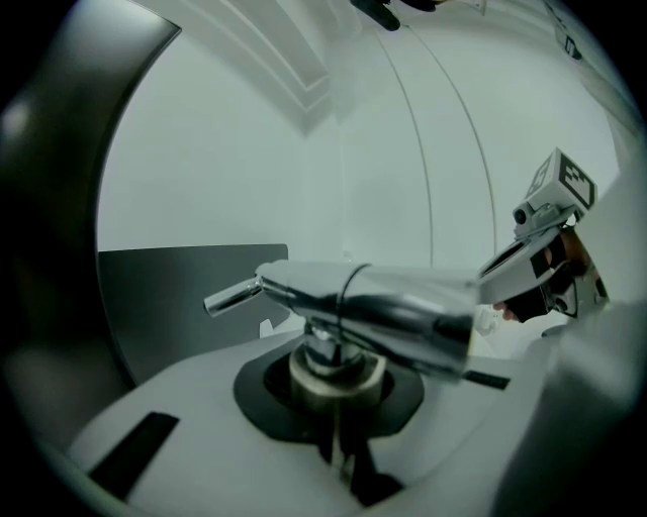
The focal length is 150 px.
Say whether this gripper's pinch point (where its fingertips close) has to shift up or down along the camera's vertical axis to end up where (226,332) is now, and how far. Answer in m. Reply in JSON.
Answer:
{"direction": "down", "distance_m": 0.103}

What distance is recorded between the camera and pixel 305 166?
2.150 ft

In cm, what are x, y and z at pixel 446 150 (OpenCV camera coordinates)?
(54.2, -47.2, 48.4)

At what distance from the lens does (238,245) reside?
0.296 metres

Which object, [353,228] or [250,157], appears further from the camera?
[353,228]

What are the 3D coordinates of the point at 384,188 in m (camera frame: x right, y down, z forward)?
(0.268, -0.305, 0.615)

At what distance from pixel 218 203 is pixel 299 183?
39.5cm

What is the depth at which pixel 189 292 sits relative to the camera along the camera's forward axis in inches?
7.88

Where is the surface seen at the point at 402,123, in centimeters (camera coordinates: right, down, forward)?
(37.9, -64.3, 54.3)

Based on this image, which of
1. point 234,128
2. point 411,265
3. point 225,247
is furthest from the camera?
point 411,265

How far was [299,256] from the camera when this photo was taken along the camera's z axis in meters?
0.627

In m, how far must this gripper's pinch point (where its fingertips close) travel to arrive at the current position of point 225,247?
0.265

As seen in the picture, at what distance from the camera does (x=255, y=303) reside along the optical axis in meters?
0.340

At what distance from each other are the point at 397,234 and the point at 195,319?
69.9cm

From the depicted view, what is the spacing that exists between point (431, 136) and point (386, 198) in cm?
38.3

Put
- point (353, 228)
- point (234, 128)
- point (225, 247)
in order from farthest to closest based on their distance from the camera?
point (353, 228)
point (234, 128)
point (225, 247)

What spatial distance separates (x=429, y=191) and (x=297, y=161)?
1.892 ft

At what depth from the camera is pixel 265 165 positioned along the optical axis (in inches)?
16.81

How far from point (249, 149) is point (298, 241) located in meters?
0.374

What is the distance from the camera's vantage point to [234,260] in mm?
287

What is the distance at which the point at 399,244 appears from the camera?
1.992 ft

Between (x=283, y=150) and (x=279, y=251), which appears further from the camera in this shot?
(x=283, y=150)

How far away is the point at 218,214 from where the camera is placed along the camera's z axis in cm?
30.2

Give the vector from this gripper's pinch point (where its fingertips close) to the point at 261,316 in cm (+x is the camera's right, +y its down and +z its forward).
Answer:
(-16.7, 9.8, 24.7)

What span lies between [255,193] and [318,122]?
1.883 feet

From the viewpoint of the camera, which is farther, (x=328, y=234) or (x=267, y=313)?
(x=328, y=234)

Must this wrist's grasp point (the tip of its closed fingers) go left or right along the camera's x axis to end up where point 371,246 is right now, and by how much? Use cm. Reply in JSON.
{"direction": "right", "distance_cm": 20.3}
